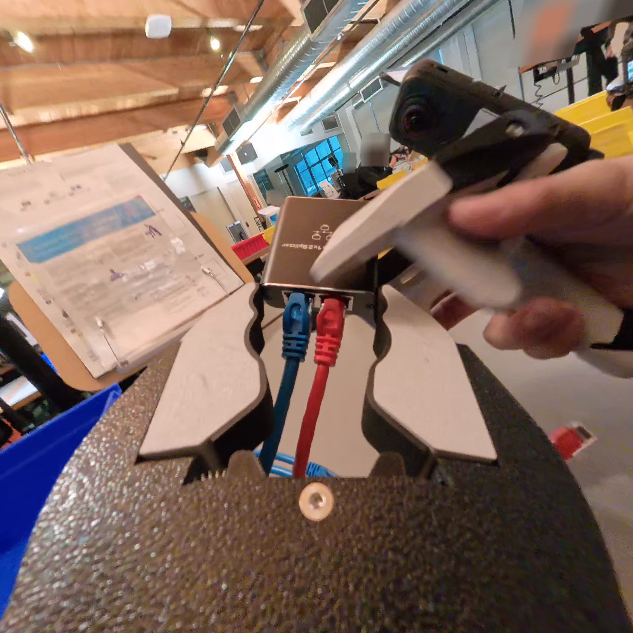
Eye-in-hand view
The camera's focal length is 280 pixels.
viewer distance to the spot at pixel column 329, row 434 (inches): 10.9
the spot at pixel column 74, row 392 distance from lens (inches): 29.9
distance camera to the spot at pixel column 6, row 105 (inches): 117.9
